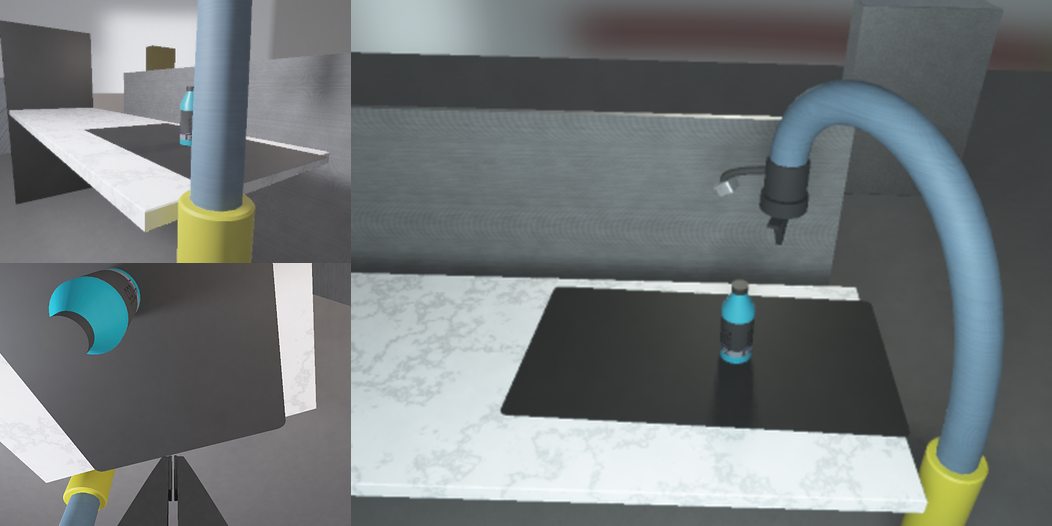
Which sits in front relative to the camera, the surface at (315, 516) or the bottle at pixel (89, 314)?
The bottle at pixel (89, 314) is closest.
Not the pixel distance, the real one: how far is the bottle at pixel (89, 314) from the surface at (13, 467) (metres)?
Close to 1.640 m.
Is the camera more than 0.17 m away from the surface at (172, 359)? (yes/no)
Yes
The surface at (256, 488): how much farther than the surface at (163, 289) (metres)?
That's about 1.286 m.
